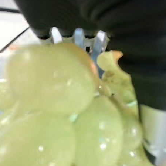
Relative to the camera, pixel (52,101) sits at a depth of 5.3 centimeters.
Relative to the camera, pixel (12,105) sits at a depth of 6.5 centimeters.
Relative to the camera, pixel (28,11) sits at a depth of 6.3 centimeters.
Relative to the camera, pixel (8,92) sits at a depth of 6.5 centimeters.
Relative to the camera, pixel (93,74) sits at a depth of 6.6 centimeters.
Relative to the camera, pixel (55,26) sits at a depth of 8.3 centimeters.
